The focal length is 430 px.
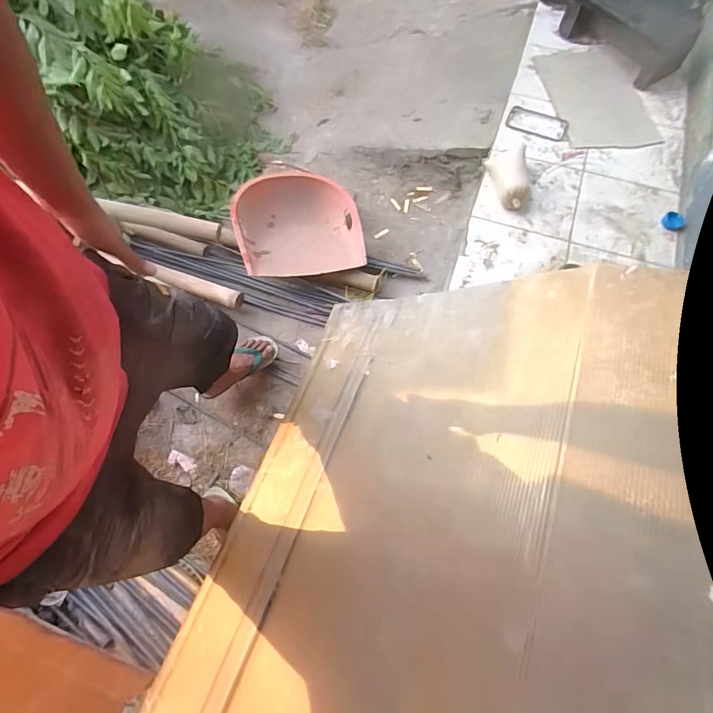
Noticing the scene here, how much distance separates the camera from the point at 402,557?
0.605m

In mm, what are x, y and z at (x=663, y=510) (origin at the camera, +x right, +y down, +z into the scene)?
(353, 177, 494)

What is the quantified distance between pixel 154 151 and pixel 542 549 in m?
1.760

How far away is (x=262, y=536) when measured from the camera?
80.0cm

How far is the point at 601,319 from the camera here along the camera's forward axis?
2.104ft

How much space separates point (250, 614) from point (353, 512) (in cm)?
25.2

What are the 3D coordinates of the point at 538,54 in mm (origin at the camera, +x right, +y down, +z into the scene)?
(724, -1204, 1712)

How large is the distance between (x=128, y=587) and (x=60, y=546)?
0.828 metres

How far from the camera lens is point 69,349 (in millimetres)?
322

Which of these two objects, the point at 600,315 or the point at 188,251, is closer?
the point at 600,315

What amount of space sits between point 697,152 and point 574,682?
1.608 meters

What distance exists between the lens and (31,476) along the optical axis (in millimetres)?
254

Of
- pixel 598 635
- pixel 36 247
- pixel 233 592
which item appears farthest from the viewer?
pixel 233 592

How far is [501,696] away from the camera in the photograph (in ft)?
1.530

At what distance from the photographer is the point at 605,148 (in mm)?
1475

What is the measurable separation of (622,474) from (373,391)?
441 mm

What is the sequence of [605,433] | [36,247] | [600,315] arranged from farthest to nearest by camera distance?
[600,315] > [605,433] > [36,247]

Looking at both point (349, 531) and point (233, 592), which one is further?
point (233, 592)

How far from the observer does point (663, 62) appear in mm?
1599

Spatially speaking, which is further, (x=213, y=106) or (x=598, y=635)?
(x=213, y=106)

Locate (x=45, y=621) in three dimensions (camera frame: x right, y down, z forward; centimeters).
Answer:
(-78.2, 66.7, 108.0)

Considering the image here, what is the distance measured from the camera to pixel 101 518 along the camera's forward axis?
531mm

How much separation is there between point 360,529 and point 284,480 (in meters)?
0.243
